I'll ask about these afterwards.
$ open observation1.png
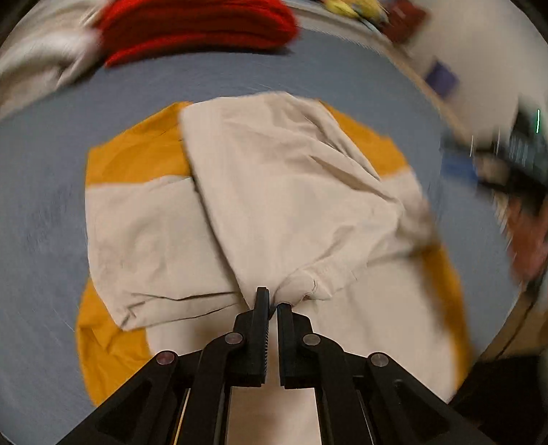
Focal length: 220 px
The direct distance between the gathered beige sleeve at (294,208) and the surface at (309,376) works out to 188 millimeters.
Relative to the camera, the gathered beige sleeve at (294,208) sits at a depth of 237 millimeters.
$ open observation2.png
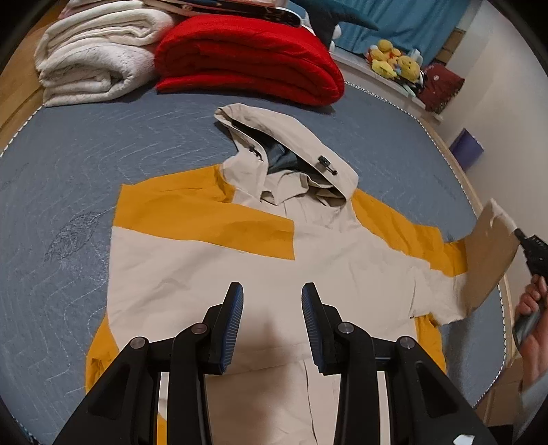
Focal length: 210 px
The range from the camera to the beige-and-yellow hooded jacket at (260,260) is 280 millimeters.
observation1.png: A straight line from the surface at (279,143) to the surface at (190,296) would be 212 millimeters long.
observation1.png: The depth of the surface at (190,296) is 227 millimeters.
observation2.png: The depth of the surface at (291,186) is 357 millimeters.
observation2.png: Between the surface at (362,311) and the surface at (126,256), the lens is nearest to the surface at (126,256).
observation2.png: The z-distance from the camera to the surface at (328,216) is 341 millimeters.
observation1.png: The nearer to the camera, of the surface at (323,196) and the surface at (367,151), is the surface at (323,196).
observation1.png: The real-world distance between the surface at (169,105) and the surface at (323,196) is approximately 344 millimeters.
